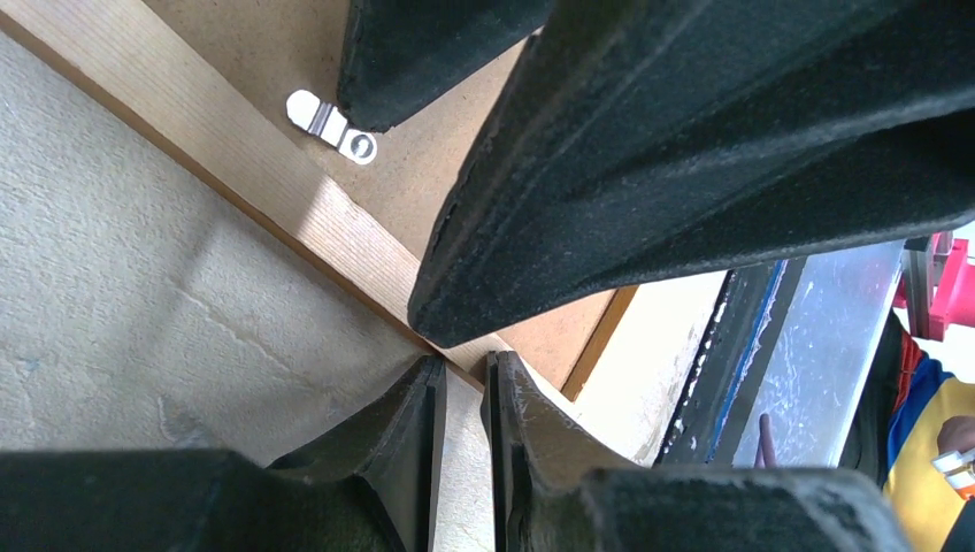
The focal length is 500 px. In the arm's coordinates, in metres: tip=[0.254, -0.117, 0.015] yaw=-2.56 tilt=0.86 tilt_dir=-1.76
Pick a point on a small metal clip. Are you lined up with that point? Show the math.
Small metal clip: at (313, 114)
Going straight down, the gripper lands at: (469, 364)
Gap right in the picture ≈ -0.042 m
Gap up in the picture ≈ 0.069 m
Picture right, in the arm's axes = (cos(yaw), sin(yaw)) = (cos(-2.56), sin(-2.56)) = (-0.836, -0.549)
Picture up, in the arm's axes = (-sin(yaw), cos(yaw)) = (0.549, -0.836)
Move = gap right × picture right + gap up × picture up = -0.042 × (-0.836, -0.549) + 0.069 × (0.549, -0.836) = (0.073, -0.035) m
Goal = tip + move = (0.254, -0.117) + (0.073, -0.035) = (0.327, -0.152) m
Length of the move = √(0.073² + (-0.035)²) = 0.081 m
Lined up (within 0.02 m)? 0.081 ≥ 0.02, so no
